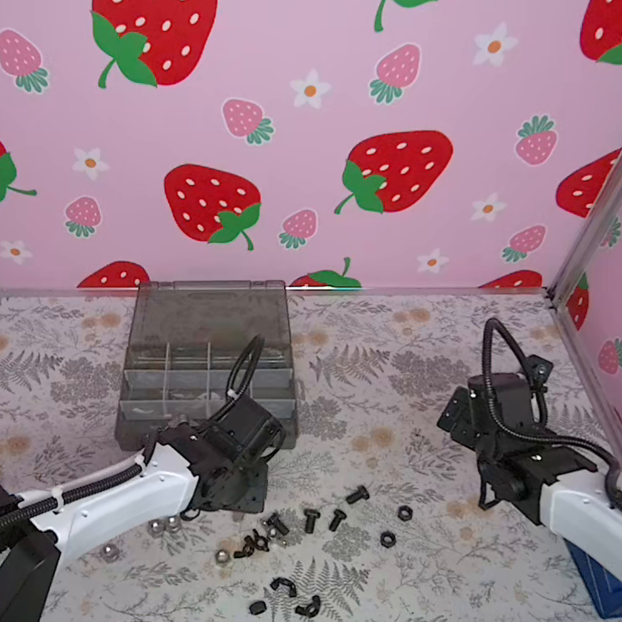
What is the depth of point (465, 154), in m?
1.046
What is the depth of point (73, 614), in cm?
84.5
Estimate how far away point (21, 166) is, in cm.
106.2
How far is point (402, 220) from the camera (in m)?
1.145
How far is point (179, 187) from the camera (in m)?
1.094
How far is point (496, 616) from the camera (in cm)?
84.4
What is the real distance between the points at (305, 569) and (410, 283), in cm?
65.4
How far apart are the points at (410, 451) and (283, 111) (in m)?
0.593
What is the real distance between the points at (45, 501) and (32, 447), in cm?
55.0
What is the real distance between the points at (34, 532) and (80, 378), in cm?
64.9
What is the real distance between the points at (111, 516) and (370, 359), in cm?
71.6
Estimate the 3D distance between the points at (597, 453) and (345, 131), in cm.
63.4
